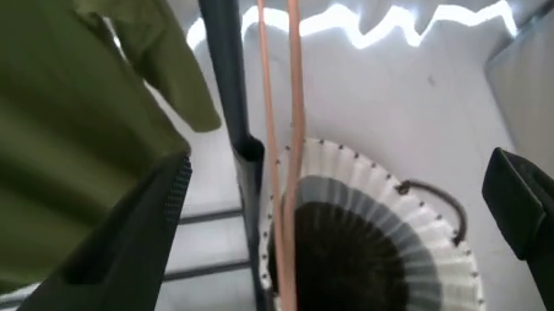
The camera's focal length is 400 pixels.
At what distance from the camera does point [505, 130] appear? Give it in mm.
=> 1310 millimeters
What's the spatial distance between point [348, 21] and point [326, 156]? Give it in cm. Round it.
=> 73 centimeters
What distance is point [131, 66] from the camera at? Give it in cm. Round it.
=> 45 centimeters
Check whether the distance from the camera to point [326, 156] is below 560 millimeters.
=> no
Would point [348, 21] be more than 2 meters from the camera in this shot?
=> no
